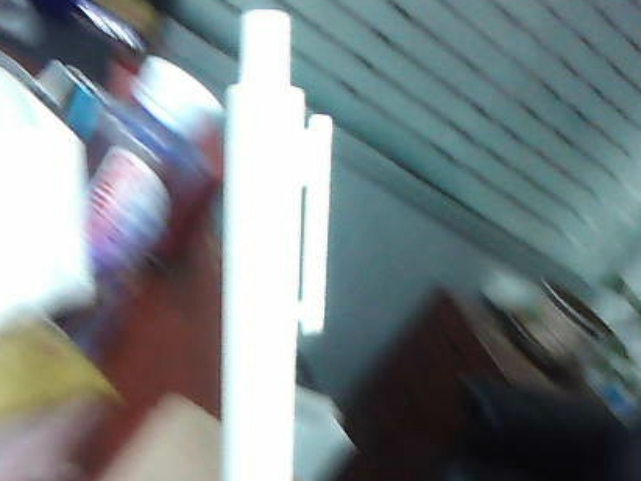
measured depth of pixel <418, 63> (millimetres):
1494
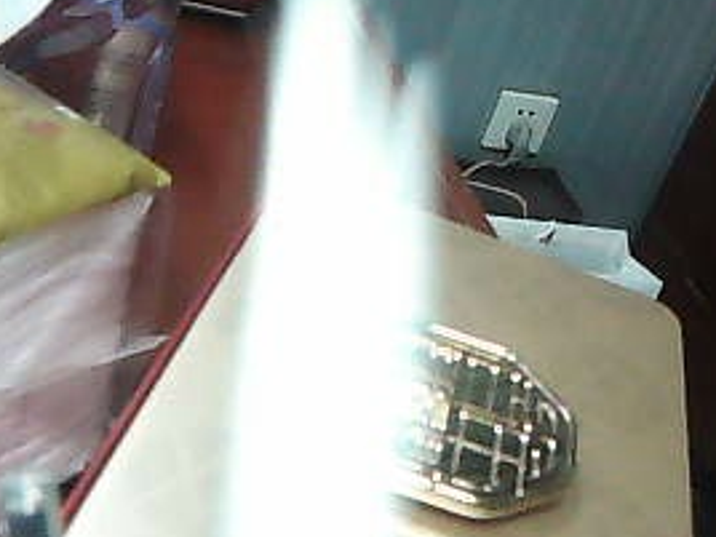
measured depth of pixel <709, 212> (millimetres):
1579
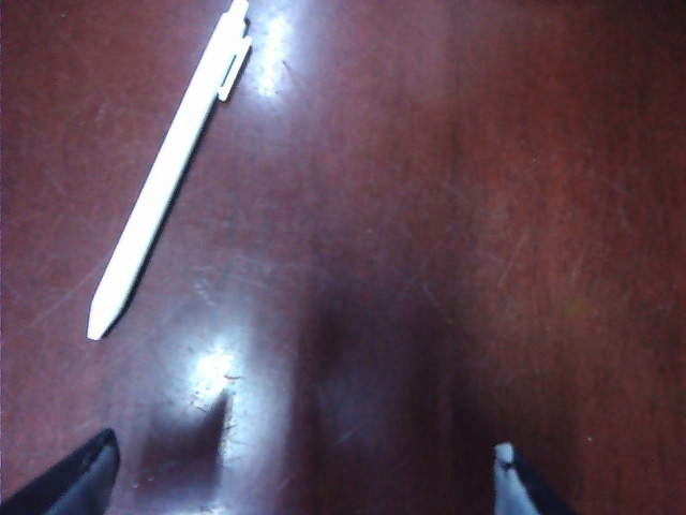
measured depth of pixel <404, 153> (millimetres):
203
